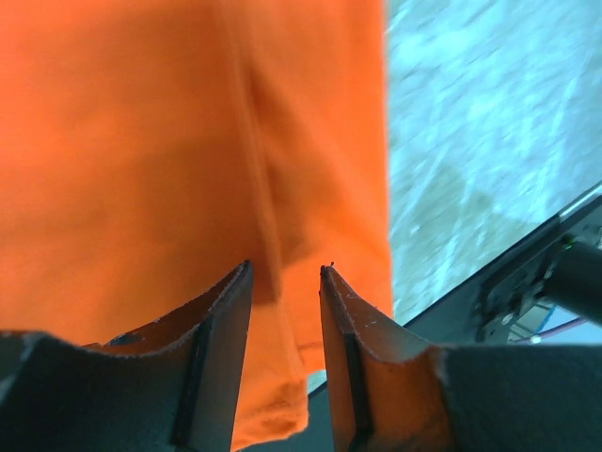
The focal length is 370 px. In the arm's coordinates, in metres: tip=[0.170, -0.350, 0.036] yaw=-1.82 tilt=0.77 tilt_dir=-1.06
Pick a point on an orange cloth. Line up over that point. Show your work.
Orange cloth: at (184, 138)
Going straight down, the gripper lands at: (256, 251)
Error right in the picture ~ -0.026 m
Error up in the picture ~ 0.051 m
Picture right, in the arm's axes = (cos(yaw), sin(yaw)) = (cos(-1.82), sin(-1.82)) = (-0.247, -0.969)
Picture up, in the arm's axes = (-sin(yaw), cos(yaw)) = (0.969, -0.247)
Move = error right * picture right + error up * picture up = -0.026 * (-0.247, -0.969) + 0.051 * (0.969, -0.247) = (0.056, 0.013) m
Goal = tip + move = (0.170, -0.350) + (0.056, 0.013) = (0.226, -0.337) m
Distance to move = sqrt(0.056**2 + 0.013**2) = 0.057 m
Lined up to begin with (within 0.02 m)? 0.057 >= 0.02, so no
